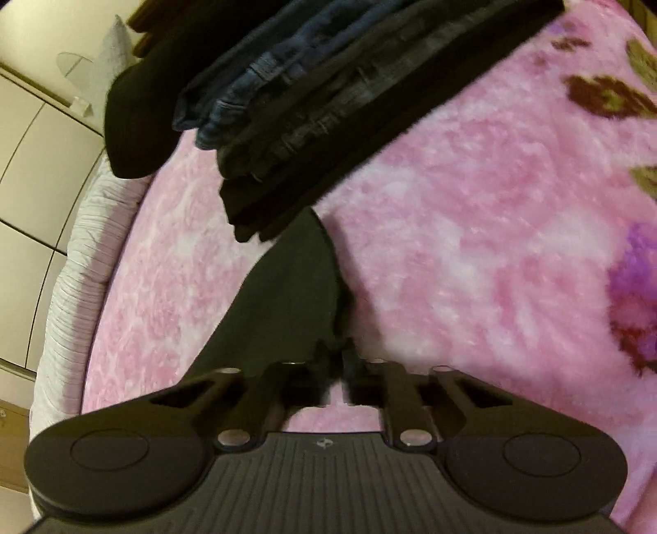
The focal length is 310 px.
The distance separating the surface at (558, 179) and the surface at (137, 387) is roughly 500 mm.
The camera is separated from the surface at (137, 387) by 365 mm.
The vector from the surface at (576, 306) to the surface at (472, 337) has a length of 48 mm.
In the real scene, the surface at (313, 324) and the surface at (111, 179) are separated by 817 mm, point to point.
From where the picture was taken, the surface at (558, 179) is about 112 mm away.
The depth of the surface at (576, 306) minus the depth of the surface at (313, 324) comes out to -68 mm.
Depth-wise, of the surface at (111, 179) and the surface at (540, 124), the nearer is the surface at (540, 124).
